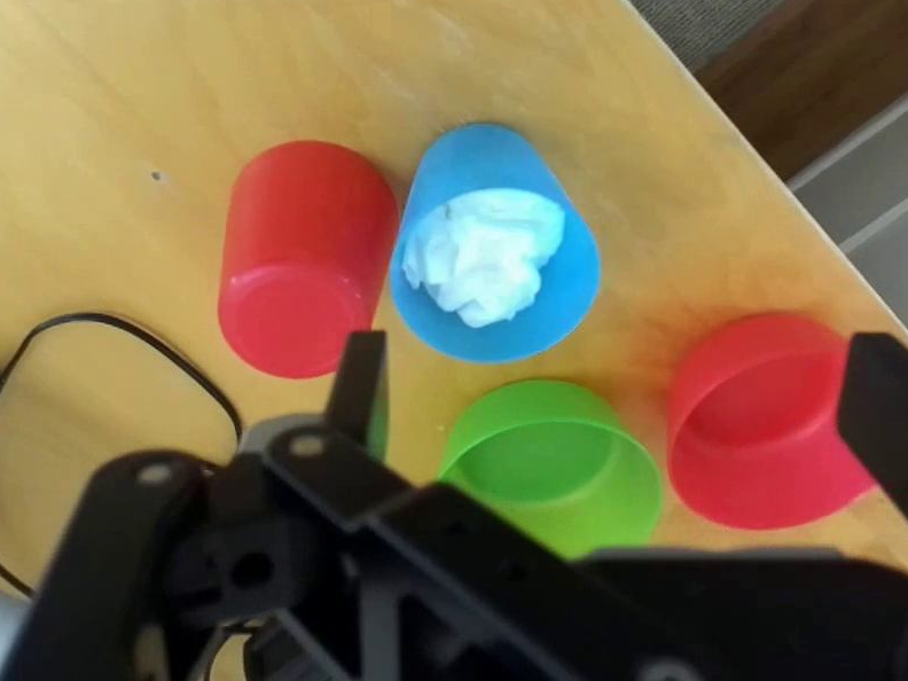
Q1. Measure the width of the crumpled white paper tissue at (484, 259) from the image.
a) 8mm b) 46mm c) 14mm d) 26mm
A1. b

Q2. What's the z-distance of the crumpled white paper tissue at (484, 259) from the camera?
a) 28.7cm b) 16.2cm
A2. a

